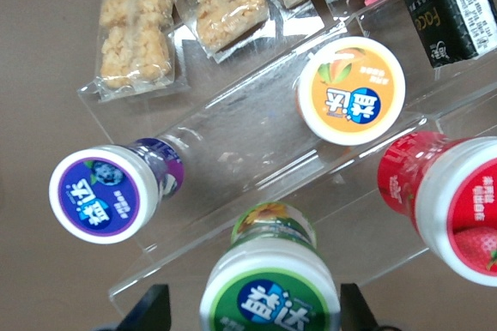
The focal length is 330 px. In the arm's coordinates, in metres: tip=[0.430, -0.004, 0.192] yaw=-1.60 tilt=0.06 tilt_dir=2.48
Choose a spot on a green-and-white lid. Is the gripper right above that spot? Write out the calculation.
Green-and-white lid: pixel (269, 315)
Where the gripper would land: (257, 290)
Error right in the image ≈ 0.008 m
Error up in the image ≈ 0.007 m (measured parallel to the ground, though from here the point appears below the landing spot)
Image right, in the arm's axes = (cos(yaw), sin(yaw)) = (cos(-1.60), sin(-1.60)) = (-0.029, -1.000)
Image up, in the arm's axes = (-sin(yaw), cos(yaw)) = (1.000, -0.029)
Move = error right × image right + error up × image up = 0.008 × (-0.029, -1.000) + 0.007 × (1.000, -0.029) = (0.007, -0.008) m
Goal = tip + move = (0.430, -0.004) + (0.007, -0.008) = (0.437, -0.012) m
Length of the move = √(0.007² + (-0.008)²) = 0.011 m
Lined up (within 0.02 m)? 0.011 < 0.02, so yes
